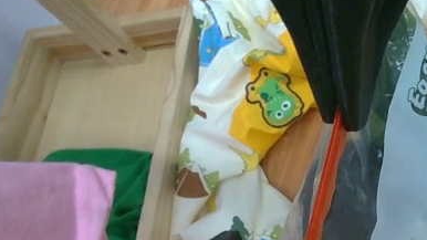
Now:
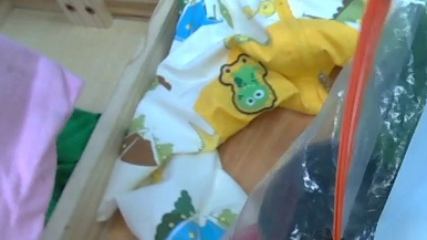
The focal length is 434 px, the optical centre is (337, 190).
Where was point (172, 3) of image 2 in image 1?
[190, 30]
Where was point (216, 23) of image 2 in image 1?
[233, 41]
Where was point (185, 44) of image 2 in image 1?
[210, 69]
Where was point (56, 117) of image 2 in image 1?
[101, 213]
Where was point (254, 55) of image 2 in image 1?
[274, 68]
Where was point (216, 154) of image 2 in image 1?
[259, 169]
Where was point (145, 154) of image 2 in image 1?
[196, 186]
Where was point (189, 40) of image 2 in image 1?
[213, 64]
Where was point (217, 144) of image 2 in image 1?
[258, 160]
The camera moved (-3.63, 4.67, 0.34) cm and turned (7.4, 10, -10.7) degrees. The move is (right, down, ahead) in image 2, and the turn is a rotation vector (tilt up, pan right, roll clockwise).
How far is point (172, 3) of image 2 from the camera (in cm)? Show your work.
Match in image 1: (190, 30)
Lens distortion: small
With the camera's turn undone = (190, 30) rotated by (-7.4, -10, 10.7) degrees = (138, 50)
Disparity in y = 50 - 3 = 47 px
Pixels from centre = 50 - 190 = -140 px
Depth = (focal length * move down - pixels from centre * move ahead) / disparity = (434 * 4.67 - (-140) * 0.34) / 47 = (2026.78 - (-47.6)) / 47 = 2074.38 / 47 = 44.1 cm
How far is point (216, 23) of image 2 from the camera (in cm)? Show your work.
Match in image 1: (233, 41)
Lens distortion: small
With the camera's turn undone = (233, 41) rotated by (-7.4, -10, 10.7) degrees = (180, 71)
Disparity in y = 71 - 23 = 48 px
Pixels from centre = 71 - 190 = -119 px
Depth = (focal length * move down - pixels from centre * move ahead) / disparity = (434 * 4.67 - (-119) * 0.34) / 48 = (2026.78 - (-40.46)) / 48 = 2067.24 / 48 = 43.1 cm
